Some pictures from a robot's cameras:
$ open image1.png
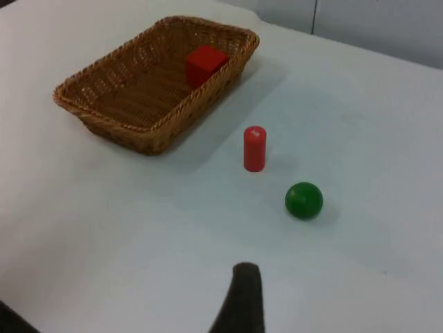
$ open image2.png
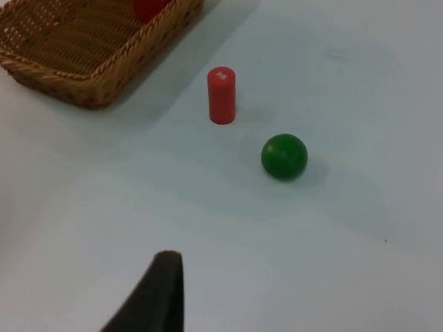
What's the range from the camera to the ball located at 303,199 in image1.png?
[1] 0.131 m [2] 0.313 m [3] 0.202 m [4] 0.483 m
[4]
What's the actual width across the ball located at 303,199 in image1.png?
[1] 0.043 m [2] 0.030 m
[1]
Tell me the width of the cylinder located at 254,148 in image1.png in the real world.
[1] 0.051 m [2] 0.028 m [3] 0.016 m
[2]
